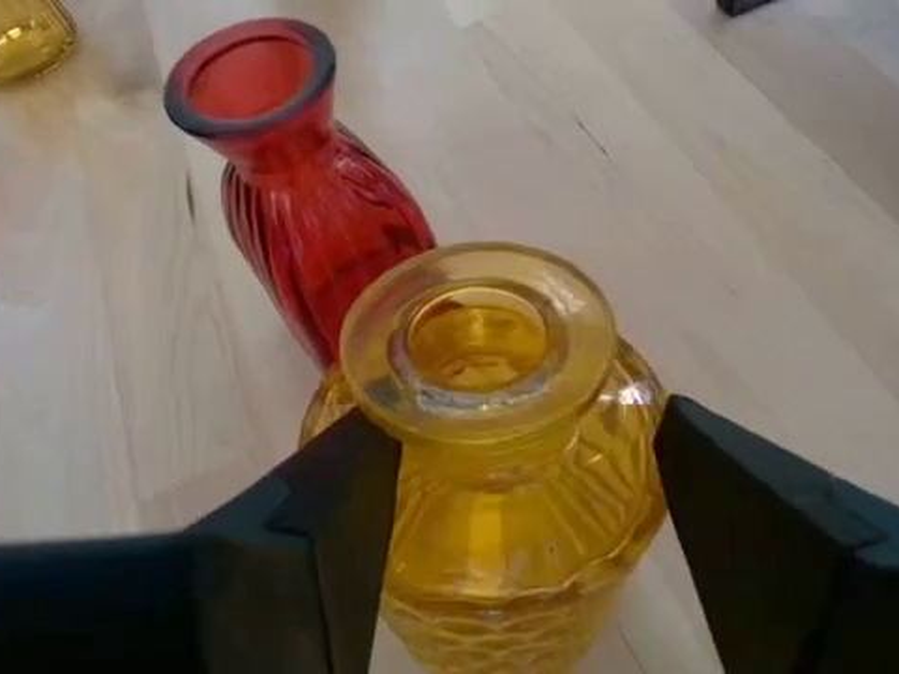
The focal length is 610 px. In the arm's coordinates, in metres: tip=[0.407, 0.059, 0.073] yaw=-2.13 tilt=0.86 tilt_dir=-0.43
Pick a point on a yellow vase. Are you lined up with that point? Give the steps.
Yellow vase: at (2, 38)
Spot straight below the gripper: (539, 436)
Error right in the picture ≈ -0.259 m
Error up in the picture ≈ 0.233 m
Picture right, in the arm's axes = (cos(yaw), sin(yaw)) = (cos(-2.13), sin(-2.13)) = (-0.531, -0.848)
Picture up, in the arm's axes = (-sin(yaw), cos(yaw)) = (0.848, -0.531)
Move = error right × picture right + error up × picture up = -0.259 × (-0.531, -0.848) + 0.233 × (0.848, -0.531) = (0.335, 0.096) m
Goal = tip + move = (0.407, 0.059) + (0.335, 0.096) = (0.742, 0.155) m
Distance to move = √(0.335² + 0.096²) = 0.348 m
Lined up (within 0.02 m)? 0.348 ≥ 0.02, so no
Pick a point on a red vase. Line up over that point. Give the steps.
Red vase: at (323, 214)
Spot straight below the gripper: (539, 436)
Error right in the picture ≈ -0.050 m
Error up in the picture ≈ 0.059 m
Picture right, in the arm's axes = (cos(yaw), sin(yaw)) = (cos(-2.13), sin(-2.13)) = (-0.531, -0.848)
Picture up, in the arm's axes = (-sin(yaw), cos(yaw)) = (0.848, -0.531)
Move = error right × picture right + error up × picture up = -0.050 × (-0.531, -0.848) + 0.059 × (0.848, -0.531) = (0.077, 0.011) m
Goal = tip + move = (0.407, 0.059) + (0.077, 0.011) = (0.484, 0.070) m
Distance to move = √(0.077² + 0.011²) = 0.078 m
Lined up before moving (within 0.02 m)? 0.078 ≥ 0.02, so no
